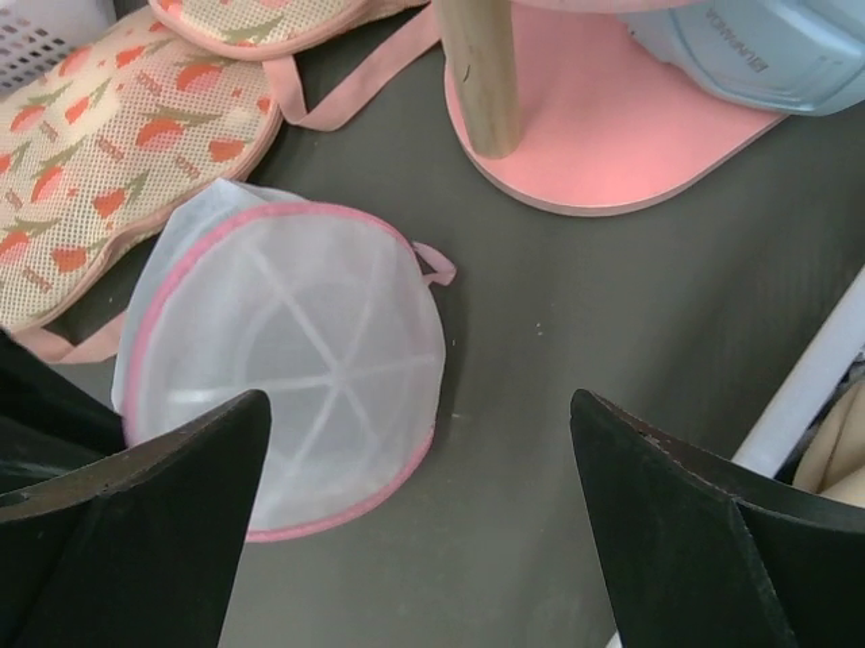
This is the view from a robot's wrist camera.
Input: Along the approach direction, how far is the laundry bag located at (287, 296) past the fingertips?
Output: The laundry bag located at (287, 296): 7.0 centimeters.
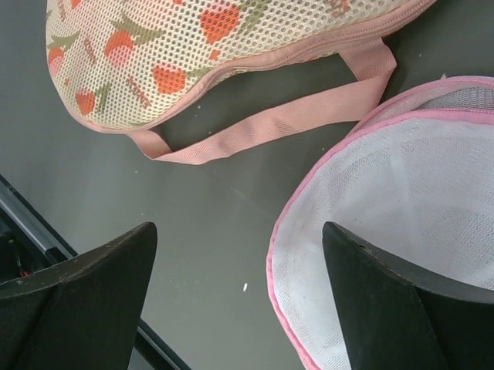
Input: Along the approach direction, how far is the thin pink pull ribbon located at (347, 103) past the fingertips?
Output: The thin pink pull ribbon located at (347, 103): 6.1 centimeters.
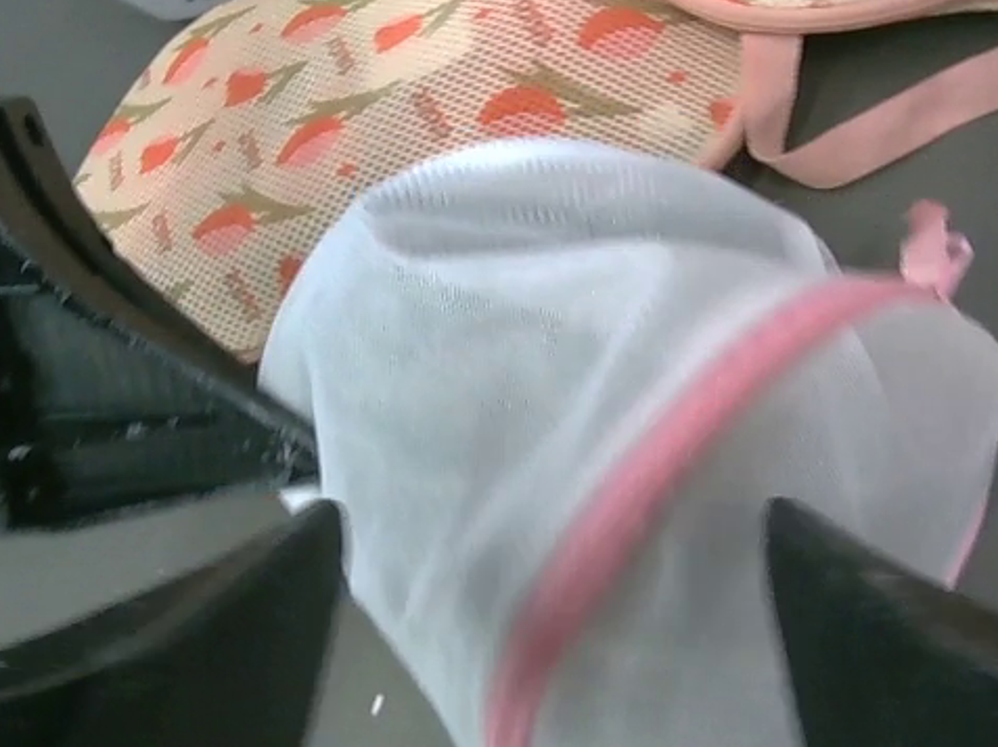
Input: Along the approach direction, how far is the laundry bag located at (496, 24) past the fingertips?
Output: The laundry bag located at (496, 24): 21.6 centimeters.
